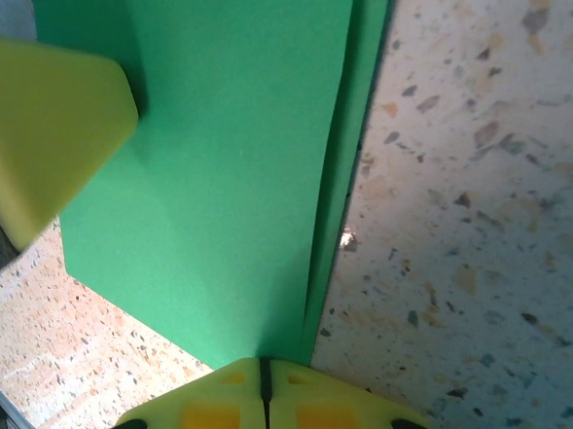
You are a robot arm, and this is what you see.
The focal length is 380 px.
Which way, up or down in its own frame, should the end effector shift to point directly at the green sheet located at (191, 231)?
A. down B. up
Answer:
B. up
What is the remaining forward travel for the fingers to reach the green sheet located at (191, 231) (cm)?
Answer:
1.5cm
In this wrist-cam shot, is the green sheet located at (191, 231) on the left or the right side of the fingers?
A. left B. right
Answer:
A. left
